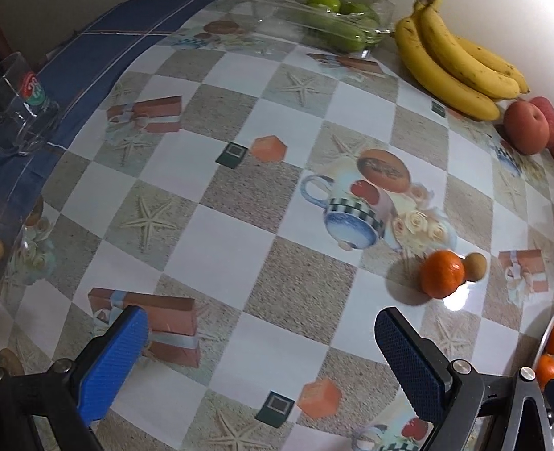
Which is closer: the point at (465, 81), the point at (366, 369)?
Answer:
the point at (366, 369)
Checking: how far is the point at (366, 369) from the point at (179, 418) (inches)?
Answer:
5.5 inches
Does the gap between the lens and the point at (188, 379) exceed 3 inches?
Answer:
yes
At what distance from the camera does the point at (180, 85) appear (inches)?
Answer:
10.0 inches
